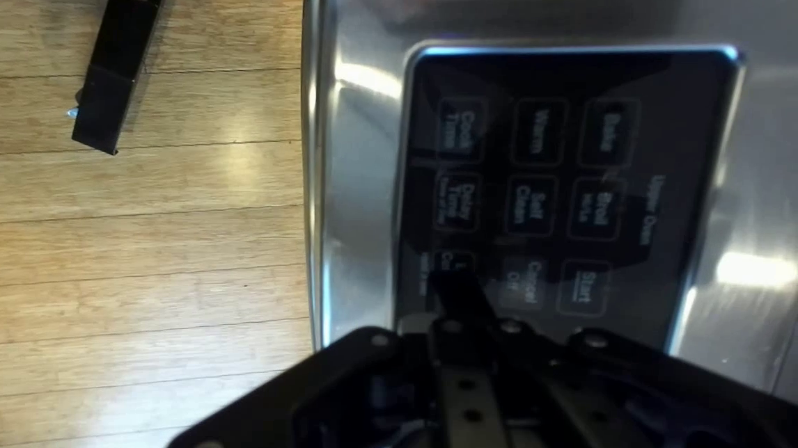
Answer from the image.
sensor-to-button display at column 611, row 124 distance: 15.0 centimetres.
